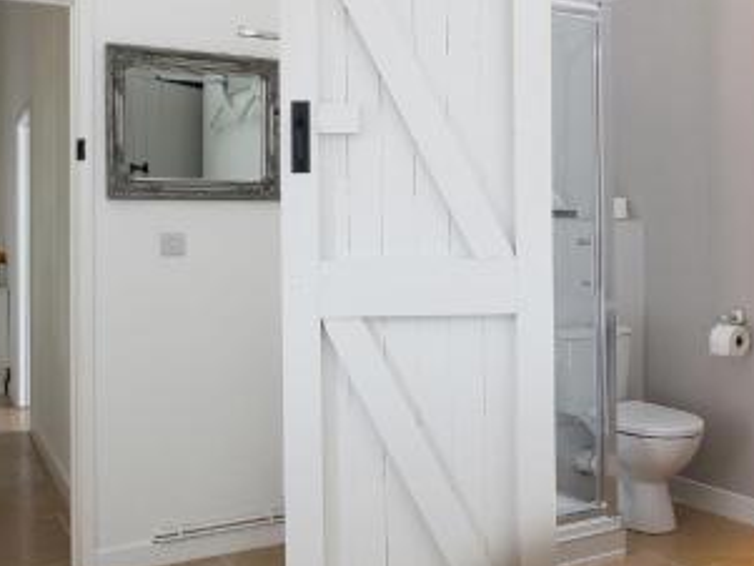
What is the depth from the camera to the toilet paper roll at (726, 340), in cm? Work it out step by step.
Edges: (708, 340), (751, 340)
Actual size across the line of sight ≈ 16.7 cm
Size in the image = 751 − 708 = 43 px
Focal length ≈ 930 px
Depth = focal length × actual size ÷ size in the image = 930 × 16.7 ÷ 43 = 361.2 cm
